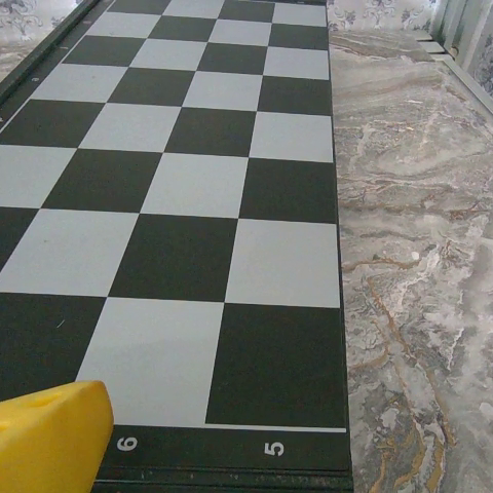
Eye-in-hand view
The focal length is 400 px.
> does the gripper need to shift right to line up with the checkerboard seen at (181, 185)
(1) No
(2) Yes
(1) No
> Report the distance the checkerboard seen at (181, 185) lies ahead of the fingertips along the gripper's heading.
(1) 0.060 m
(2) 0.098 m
(2) 0.098 m
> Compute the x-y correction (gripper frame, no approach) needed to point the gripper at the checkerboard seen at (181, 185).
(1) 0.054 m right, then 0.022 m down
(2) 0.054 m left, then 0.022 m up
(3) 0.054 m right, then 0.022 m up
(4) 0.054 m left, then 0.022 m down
(2) 0.054 m left, then 0.022 m up
